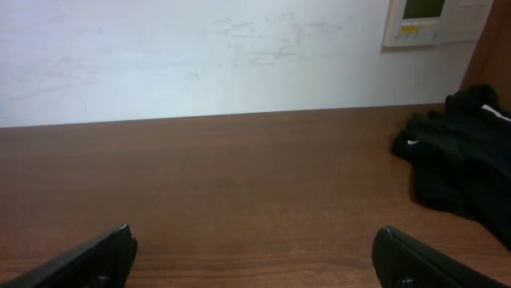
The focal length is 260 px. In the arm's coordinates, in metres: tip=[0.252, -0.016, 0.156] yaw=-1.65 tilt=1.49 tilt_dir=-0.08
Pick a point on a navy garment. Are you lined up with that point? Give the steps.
Navy garment: at (453, 143)
Going straight down, the gripper lands: below the image
Gap right in the image ≈ 0.306 m
Gap up in the image ≈ 0.288 m
Image right, in the arm's axes = (cos(yaw), sin(yaw)) = (cos(-1.65), sin(-1.65)) = (-0.079, -0.997)
Image up, in the arm's axes = (-sin(yaw), cos(yaw)) = (0.997, -0.079)
Move = gap right * image right + gap up * image up = 0.306 * (-0.079, -0.997) + 0.288 * (0.997, -0.079) = (0.263, -0.328) m
Target = tip + move = (0.252, -0.016) + (0.263, -0.328) = (0.515, -0.344) m
Length of the move = sqrt(0.263^2 + (-0.328)^2) = 0.420 m
Lined up (within 0.02 m)? 0.420 >= 0.02, so no
